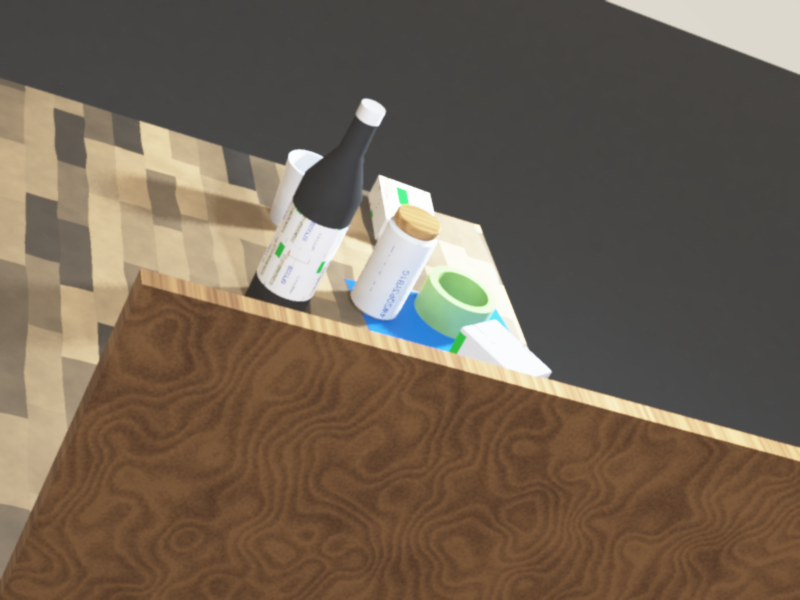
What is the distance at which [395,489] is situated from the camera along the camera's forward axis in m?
1.362

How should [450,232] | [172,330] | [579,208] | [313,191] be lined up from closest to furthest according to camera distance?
1. [172,330]
2. [313,191]
3. [450,232]
4. [579,208]

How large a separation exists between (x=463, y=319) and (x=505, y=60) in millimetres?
3840

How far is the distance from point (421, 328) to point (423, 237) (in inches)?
6.02

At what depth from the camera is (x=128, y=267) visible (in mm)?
2030

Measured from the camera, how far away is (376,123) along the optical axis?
1.960 metres

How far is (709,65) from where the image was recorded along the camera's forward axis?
22.848 ft

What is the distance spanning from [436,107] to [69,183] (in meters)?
3.287

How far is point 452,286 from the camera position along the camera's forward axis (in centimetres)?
229.7

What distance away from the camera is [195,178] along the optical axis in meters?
2.279

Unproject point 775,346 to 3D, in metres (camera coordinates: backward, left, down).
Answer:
(-5.012, -1.114, 0.138)

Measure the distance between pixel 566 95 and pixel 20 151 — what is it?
398.6 centimetres

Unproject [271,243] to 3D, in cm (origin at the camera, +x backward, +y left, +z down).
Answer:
(-204.9, 15.6, -6.9)

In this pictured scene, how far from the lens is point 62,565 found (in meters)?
1.345

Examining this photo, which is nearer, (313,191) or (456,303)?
(313,191)

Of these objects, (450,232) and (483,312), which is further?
(450,232)

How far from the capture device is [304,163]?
2.284 m
